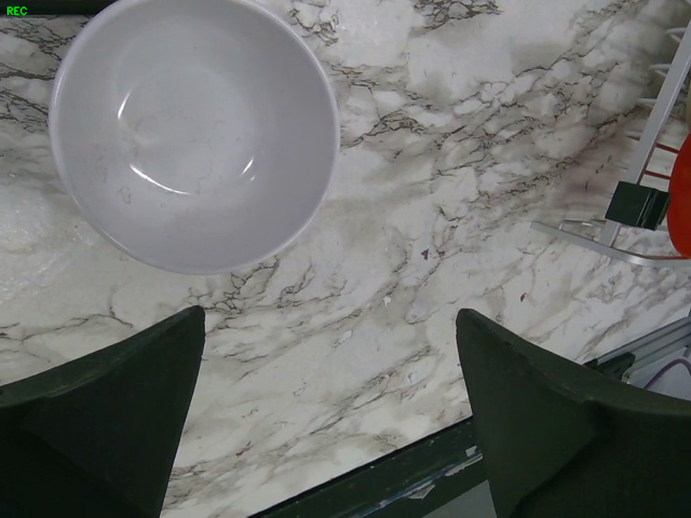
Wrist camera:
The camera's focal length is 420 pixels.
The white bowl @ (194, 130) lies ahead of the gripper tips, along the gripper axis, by 10 cm.
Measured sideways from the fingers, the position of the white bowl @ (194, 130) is 7 cm left.
